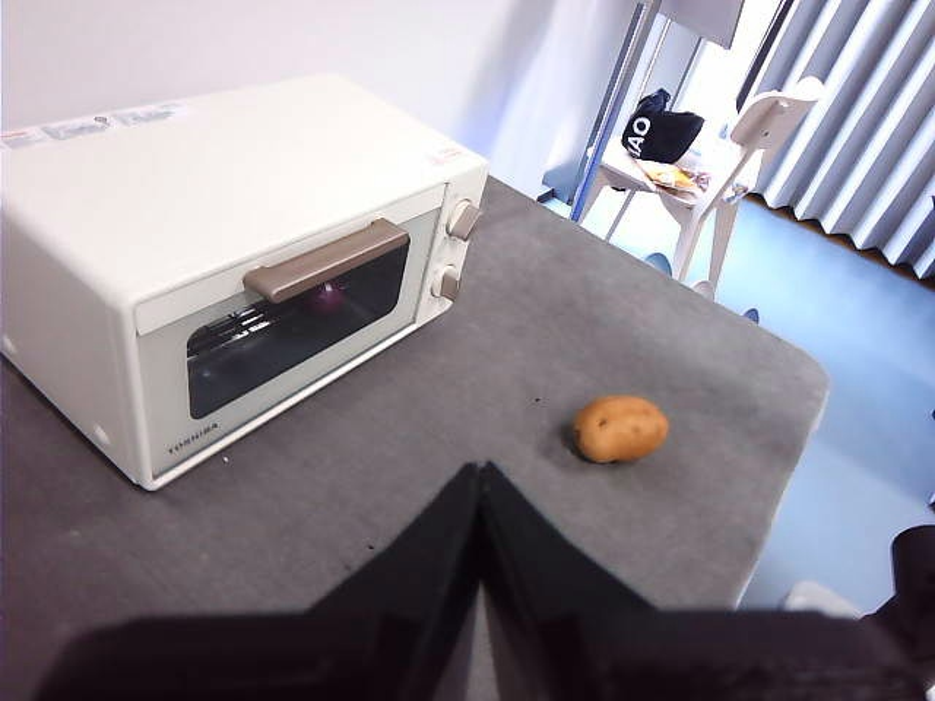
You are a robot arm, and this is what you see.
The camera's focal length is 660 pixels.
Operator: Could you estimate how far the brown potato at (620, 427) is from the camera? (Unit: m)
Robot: Roughly 0.611 metres.
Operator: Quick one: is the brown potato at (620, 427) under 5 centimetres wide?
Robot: nope
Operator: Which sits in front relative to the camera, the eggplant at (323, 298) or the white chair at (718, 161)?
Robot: The closer one is the eggplant.
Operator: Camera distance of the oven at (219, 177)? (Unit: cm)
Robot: That's 48.3 centimetres.
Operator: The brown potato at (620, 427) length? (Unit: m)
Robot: around 0.090 metres
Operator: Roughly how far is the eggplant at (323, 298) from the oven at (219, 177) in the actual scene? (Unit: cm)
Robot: Looks like 11.6 centimetres.
